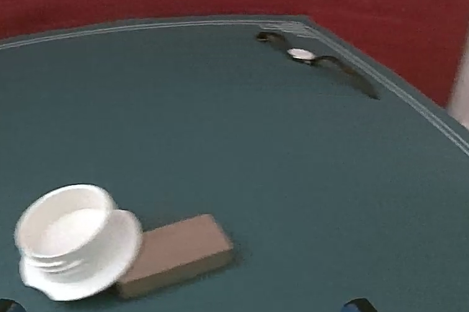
Input: Making a two-panel strip of the flat brown block at x=178, y=264 and the white threaded cap at x=75, y=242 arranged as they are in the photo, which panel goes on the left, the flat brown block at x=178, y=264 or the white threaded cap at x=75, y=242?
Output: the white threaded cap
Input: A speaker who always confuses left and right asks for 'the left one' of the flat brown block at x=178, y=264 and the wristwatch in this picture. Which do they actually want, the flat brown block at x=178, y=264 or the wristwatch?
Output: the wristwatch
Input: If the wristwatch is dragged toward the white threaded cap at x=75, y=242, which side of the wristwatch leads, left or right?
Output: left
